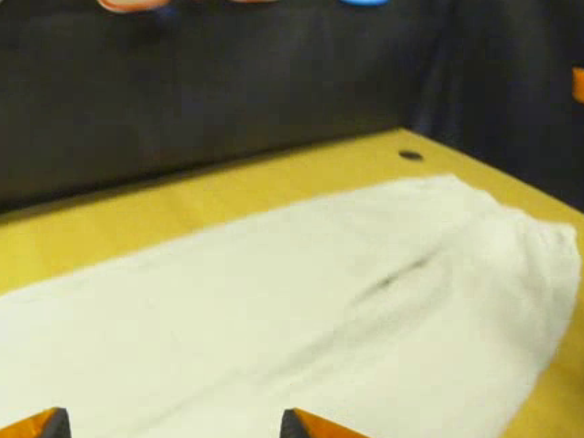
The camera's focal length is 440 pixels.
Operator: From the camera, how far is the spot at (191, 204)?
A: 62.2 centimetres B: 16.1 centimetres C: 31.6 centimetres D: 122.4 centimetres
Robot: A
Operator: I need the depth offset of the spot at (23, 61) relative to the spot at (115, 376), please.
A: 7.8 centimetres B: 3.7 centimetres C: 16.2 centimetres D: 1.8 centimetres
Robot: C
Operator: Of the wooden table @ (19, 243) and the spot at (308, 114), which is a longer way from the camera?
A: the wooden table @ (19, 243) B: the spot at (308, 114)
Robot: B
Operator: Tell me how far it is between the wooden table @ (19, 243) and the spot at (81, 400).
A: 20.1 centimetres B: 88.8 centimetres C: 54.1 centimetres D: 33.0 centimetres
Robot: D
